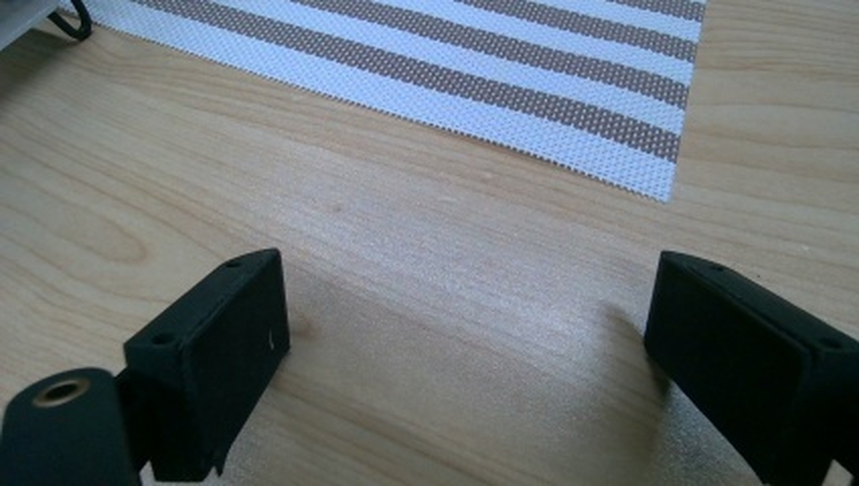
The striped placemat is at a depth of 14.0 centimetres.
